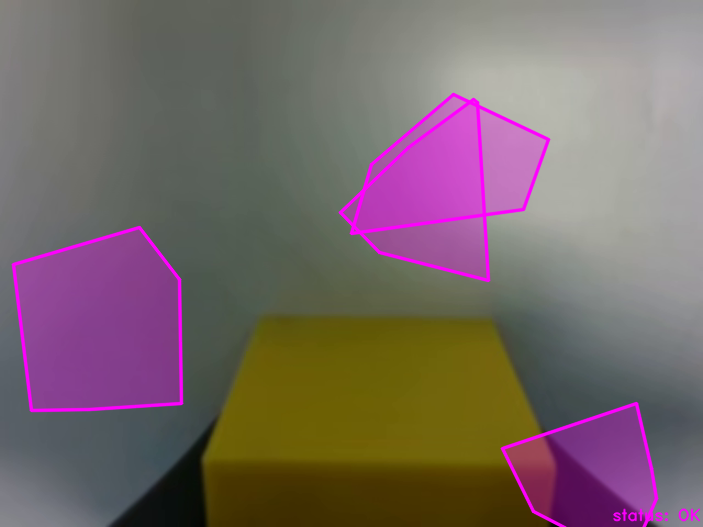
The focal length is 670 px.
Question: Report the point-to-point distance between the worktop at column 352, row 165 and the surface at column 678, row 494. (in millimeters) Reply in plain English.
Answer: It comes to 82 mm.

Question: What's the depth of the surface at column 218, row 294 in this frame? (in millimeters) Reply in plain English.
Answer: That's 107 mm.

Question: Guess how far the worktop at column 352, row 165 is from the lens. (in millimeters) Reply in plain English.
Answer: Close to 101 mm.

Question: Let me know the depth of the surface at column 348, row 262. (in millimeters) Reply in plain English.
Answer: Roughly 105 mm.

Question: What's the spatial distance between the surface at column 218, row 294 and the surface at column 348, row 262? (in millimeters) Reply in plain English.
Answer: The distance is about 22 mm.

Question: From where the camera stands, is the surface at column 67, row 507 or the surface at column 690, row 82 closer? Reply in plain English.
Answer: I'd say the surface at column 690, row 82.

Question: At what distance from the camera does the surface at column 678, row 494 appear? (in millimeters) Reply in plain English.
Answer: Close to 118 mm.

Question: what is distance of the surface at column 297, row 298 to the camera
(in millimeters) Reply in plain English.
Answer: Roughly 107 mm from the viewpoint.

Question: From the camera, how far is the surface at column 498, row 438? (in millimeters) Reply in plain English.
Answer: Somewhere near 84 mm.

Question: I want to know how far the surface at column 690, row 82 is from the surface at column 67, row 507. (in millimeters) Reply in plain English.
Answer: They're about 127 mm apart.

